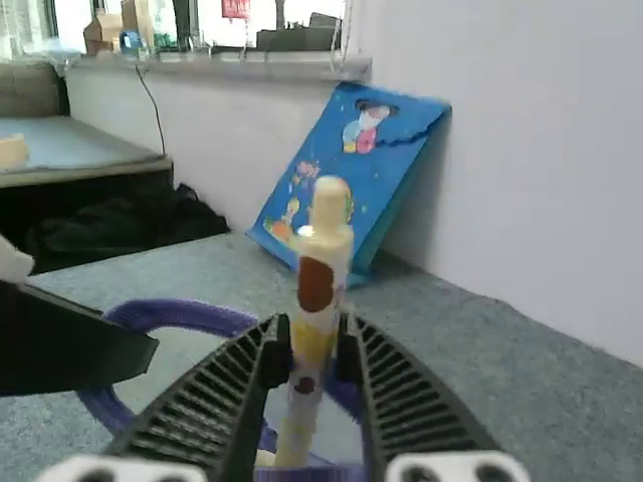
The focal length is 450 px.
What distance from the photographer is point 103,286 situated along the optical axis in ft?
1.736

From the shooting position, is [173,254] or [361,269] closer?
[361,269]

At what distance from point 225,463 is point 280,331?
0.041 m

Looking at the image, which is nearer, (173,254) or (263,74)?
(173,254)

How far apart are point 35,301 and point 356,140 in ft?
1.556

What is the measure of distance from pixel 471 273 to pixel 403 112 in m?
0.209

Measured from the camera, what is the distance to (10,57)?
198.6cm

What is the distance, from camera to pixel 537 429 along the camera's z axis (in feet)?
1.123

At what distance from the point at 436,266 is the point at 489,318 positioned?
10.9 cm

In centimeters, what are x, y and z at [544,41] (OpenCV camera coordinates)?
(20.1, -18.9, 43.0)

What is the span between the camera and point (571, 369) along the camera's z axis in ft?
1.351

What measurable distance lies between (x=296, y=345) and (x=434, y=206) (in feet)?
1.548

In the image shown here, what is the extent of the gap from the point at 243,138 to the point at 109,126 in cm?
90.0

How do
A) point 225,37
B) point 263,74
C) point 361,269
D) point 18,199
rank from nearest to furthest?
point 361,269
point 263,74
point 225,37
point 18,199

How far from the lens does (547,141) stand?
444mm

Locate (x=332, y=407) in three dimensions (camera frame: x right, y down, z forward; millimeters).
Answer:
(0, 129, 355)

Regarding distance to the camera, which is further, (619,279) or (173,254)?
(173,254)

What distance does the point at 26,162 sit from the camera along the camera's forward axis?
1093 mm

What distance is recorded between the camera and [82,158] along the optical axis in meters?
1.185

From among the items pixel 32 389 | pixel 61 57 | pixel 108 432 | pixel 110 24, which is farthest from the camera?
pixel 61 57

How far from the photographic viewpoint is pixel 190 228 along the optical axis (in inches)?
36.11

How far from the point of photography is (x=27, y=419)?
33.3 centimetres

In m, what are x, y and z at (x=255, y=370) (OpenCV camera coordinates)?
(-0.017, 0.028, 0.099)
